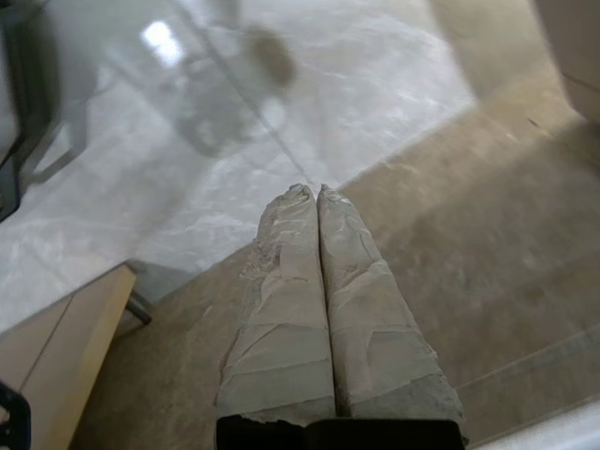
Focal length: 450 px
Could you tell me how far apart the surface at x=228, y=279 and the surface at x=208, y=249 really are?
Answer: about 9.1 centimeters
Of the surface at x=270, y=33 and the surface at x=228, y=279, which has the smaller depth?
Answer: the surface at x=270, y=33
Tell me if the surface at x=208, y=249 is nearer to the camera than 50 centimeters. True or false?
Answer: false
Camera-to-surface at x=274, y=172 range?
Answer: about 91.2 centimeters
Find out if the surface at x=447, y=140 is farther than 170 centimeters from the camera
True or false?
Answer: false
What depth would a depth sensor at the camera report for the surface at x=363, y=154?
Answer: about 90.5 centimeters
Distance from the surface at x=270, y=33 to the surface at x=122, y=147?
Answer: about 35.3 centimeters
